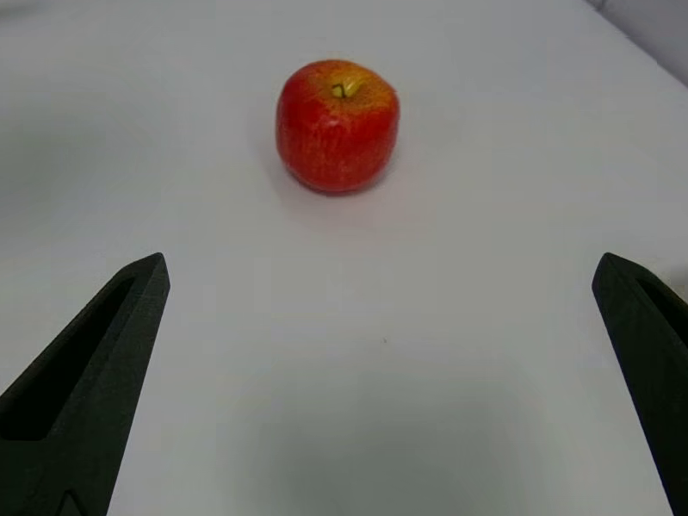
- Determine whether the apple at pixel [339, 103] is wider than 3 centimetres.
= yes
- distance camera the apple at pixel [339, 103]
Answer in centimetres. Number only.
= 31.8
